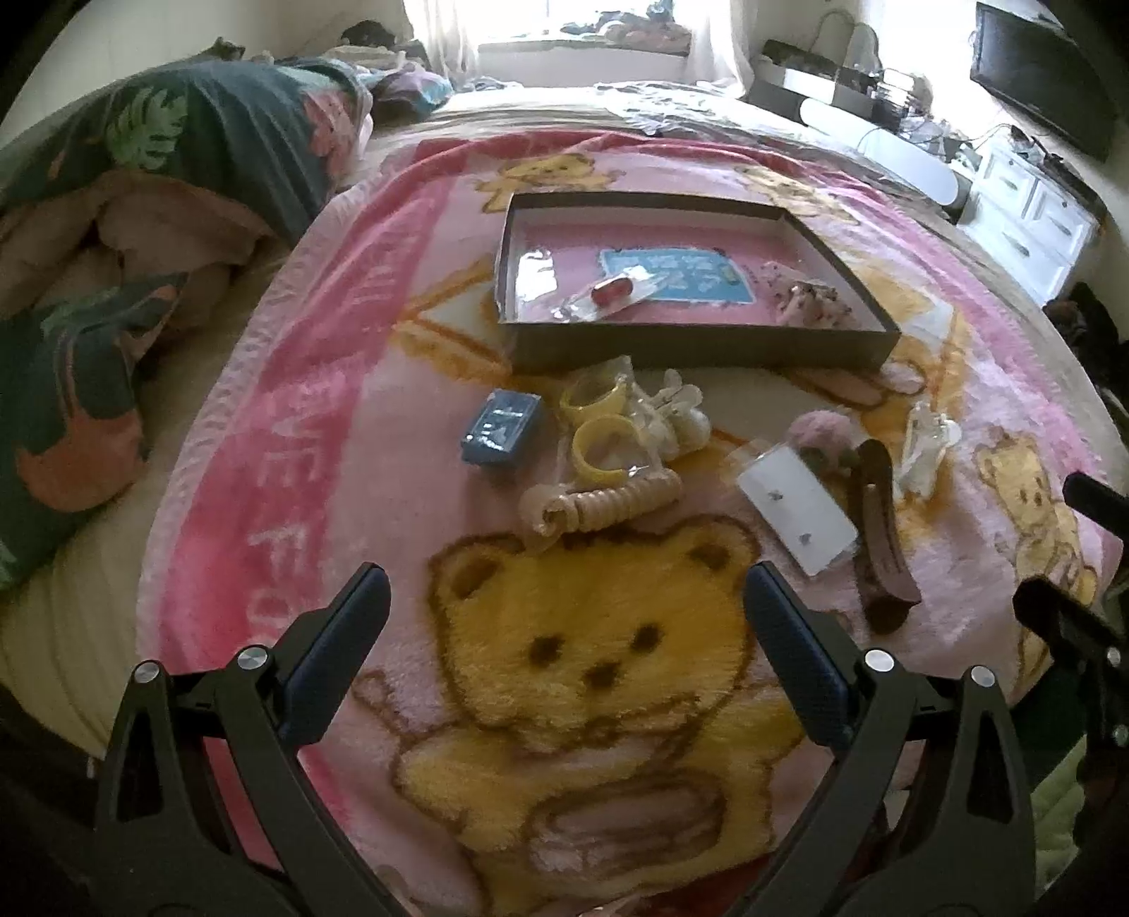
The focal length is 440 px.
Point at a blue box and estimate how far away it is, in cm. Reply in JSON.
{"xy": [502, 425], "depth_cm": 21.4}
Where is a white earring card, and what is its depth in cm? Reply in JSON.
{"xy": [798, 513], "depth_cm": 19.1}
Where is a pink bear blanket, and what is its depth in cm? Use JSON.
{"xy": [312, 396], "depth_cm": 26.7}
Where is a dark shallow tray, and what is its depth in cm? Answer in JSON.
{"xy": [699, 345], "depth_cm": 25.5}
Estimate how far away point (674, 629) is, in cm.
16.9
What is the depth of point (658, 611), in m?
0.174
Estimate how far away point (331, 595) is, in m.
0.182
